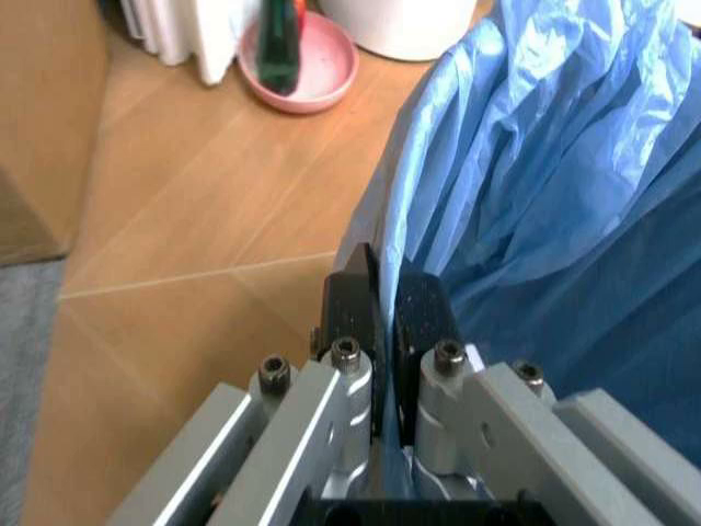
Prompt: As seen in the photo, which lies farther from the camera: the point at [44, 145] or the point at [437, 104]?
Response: The point at [44, 145] is the farther one.

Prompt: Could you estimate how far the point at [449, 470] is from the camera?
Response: About 93 millimeters.

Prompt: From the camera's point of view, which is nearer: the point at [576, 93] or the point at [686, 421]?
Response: The nearer one is the point at [576, 93].

